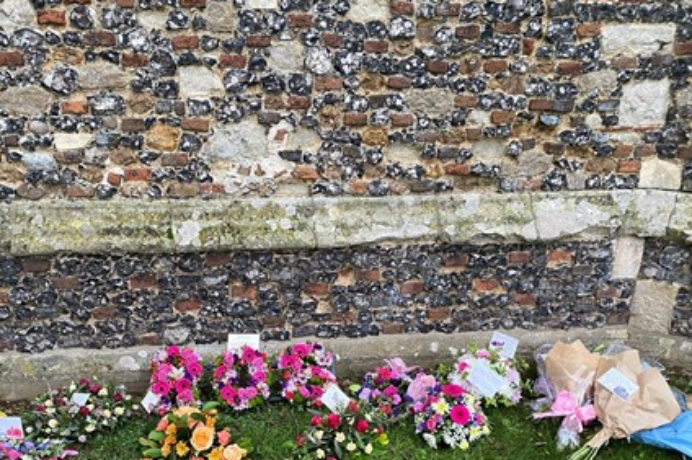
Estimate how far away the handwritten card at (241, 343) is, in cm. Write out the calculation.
Edge pixels: (226, 343), (260, 343)
True size ≈ 20.4 cm
Size in pixels = 260 - 226 = 34 px
Focal length ≈ 620 px
Distance = focal length · true size / size in pixels = 620 · 20.4 / 34 = 372.0 cm
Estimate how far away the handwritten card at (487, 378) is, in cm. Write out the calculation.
Edge pixels: (468, 360), (505, 395)
True size ≈ 30.3 cm
Size in pixels = √((505 - 468)² + (395 - 360)²) = 51 px
Distance = focal length · true size / size in pixels = 620 · 30.3 / 51 = 368.4 cm
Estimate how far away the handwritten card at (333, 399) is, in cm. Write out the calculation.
Edge pixels: (326, 386), (346, 408)
True size ≈ 17.0 cm
Size in pixels = √((346 - 326)² + (408 - 386)²) = 30 px
Distance = focal length · true size / size in pixels = 620 · 17.0 / 30 = 351.3 cm
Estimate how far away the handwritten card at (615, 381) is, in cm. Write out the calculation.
Edge pixels: (603, 373), (633, 394)
True size ≈ 19.7 cm
Size in pixels = √((633 - 603)² + (394 - 373)²) = 37 px
Distance = focal length · true size / size in pixels = 620 · 19.7 / 37 = 330.1 cm
